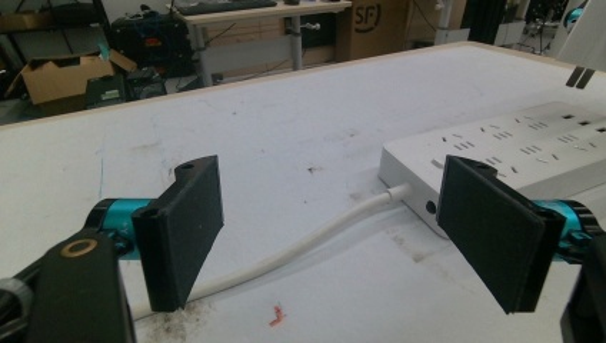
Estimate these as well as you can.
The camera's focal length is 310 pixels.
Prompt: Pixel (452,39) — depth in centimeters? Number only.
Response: 206.5

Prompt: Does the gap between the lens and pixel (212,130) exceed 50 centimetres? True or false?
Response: False

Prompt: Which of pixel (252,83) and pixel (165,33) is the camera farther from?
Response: pixel (165,33)

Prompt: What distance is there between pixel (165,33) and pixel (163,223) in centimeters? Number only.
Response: 265.0

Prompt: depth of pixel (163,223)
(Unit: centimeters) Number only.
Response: 6.5

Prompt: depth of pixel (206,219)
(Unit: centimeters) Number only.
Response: 8.7

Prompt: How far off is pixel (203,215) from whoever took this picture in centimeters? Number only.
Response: 8.6

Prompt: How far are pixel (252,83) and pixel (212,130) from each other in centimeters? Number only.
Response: 15.1

